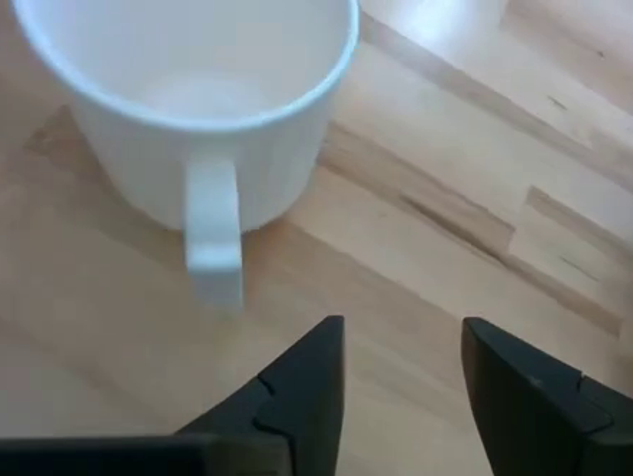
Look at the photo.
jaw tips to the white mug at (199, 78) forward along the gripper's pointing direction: 0.12 m.
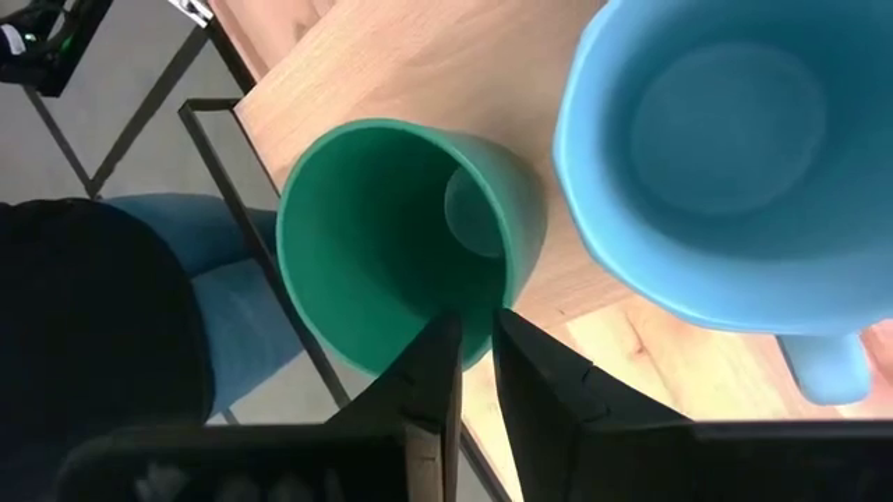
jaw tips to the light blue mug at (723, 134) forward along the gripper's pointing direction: 0.08 m.
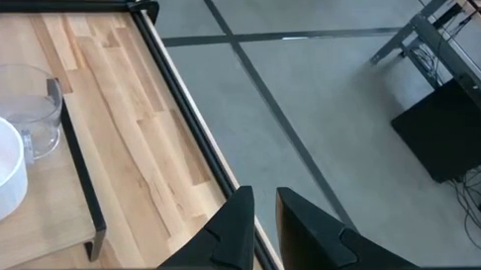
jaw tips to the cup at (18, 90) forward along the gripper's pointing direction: 0.25 m.
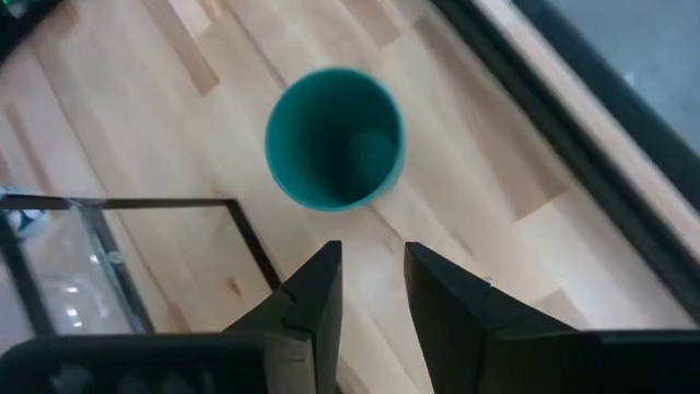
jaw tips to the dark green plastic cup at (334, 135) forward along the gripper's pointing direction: 0.18 m.
